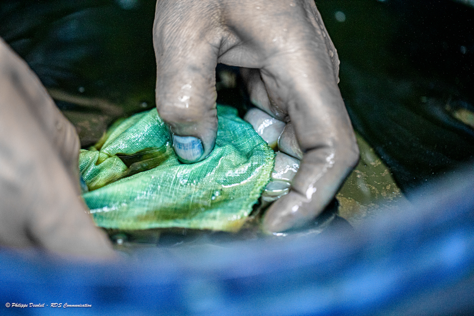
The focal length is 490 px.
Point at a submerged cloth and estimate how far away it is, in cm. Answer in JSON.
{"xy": [171, 185], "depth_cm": 26.4}
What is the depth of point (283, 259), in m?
0.180
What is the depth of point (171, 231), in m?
0.245
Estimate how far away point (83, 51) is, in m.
0.384
